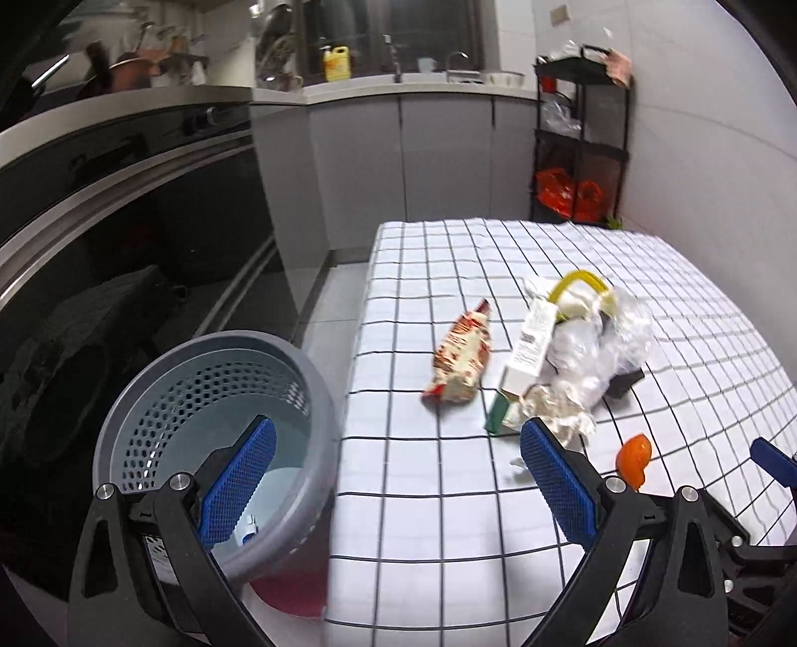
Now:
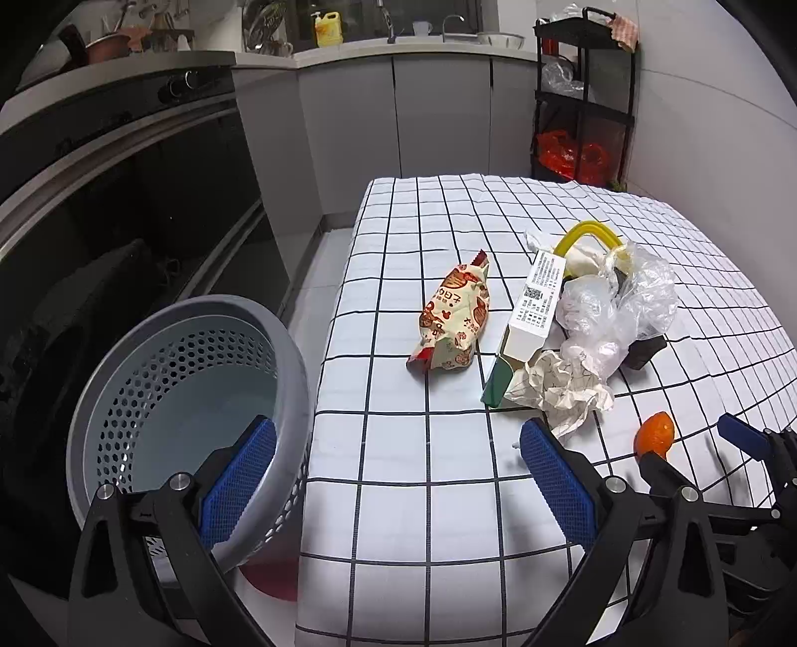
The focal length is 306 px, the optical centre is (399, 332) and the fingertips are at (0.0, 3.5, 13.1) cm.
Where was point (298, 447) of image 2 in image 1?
[327, 465]
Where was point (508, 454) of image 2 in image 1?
[506, 470]
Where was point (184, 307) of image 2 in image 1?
[211, 340]
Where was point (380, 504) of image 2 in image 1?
[401, 513]
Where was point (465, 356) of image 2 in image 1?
[470, 391]
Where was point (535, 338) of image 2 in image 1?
[528, 376]
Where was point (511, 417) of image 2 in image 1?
[509, 441]
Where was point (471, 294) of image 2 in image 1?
[475, 338]
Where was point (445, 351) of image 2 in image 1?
[454, 387]
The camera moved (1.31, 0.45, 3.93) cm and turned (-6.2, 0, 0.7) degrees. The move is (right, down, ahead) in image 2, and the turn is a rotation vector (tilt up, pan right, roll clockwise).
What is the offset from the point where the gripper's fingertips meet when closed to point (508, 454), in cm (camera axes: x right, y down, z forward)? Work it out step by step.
Same point in image 1: (506, 470)
Lens distortion: too large to triangulate
Depth ≈ 16.6 cm
Right of the camera ≈ 6.6 cm
Down from the camera ≈ 7.3 cm
Offset = (right, down, depth) − fingertips = (6.6, 7.3, 16.6) − (0.0, 3.5, 13.1) = (6.6, 3.8, 3.5) cm
Would closing now pinch that exact spot? no
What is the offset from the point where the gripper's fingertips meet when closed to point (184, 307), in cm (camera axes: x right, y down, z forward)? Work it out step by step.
Same point in image 1: (211, 340)
Lens distortion: too large to triangulate
Depth ≈ 26.2 cm
Right of the camera ≈ -22.5 cm
Down from the camera ≈ -2.6 cm
Offset = (right, down, depth) − fingertips = (-22.5, -2.6, 26.2) − (0.0, 3.5, 13.1) = (-22.5, -6.1, 13.1) cm
Would closing now pinch that exact spot? no
